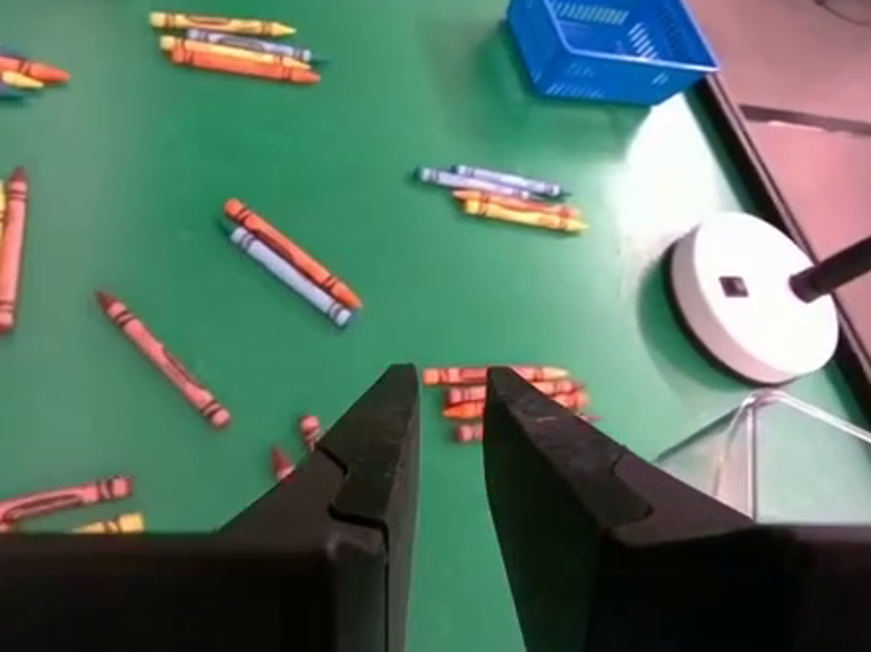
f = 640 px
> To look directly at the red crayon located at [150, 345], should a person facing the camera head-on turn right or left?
right
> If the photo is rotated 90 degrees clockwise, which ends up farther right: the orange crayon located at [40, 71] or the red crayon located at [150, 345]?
the orange crayon
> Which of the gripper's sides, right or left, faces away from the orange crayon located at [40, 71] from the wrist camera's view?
right
